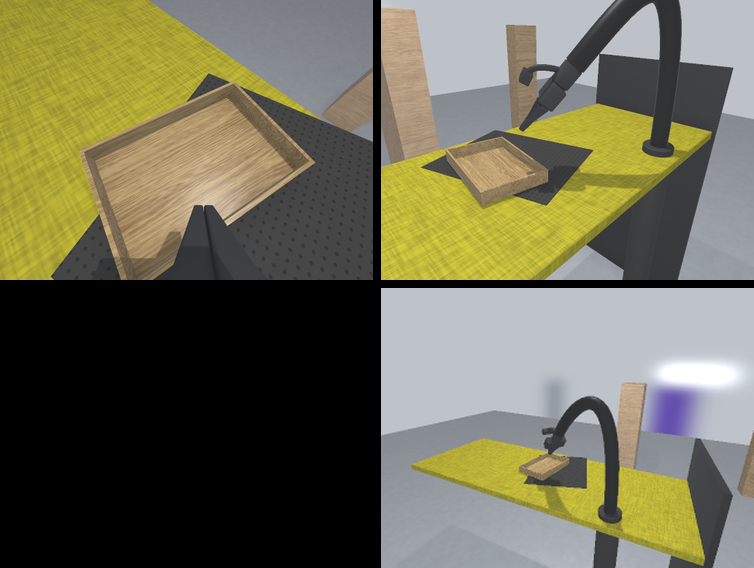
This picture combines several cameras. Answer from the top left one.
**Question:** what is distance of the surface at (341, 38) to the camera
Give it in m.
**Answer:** 1.910 metres

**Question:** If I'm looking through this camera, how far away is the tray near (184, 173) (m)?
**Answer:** 0.224 metres

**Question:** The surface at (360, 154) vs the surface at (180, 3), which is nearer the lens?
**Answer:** The surface at (360, 154)

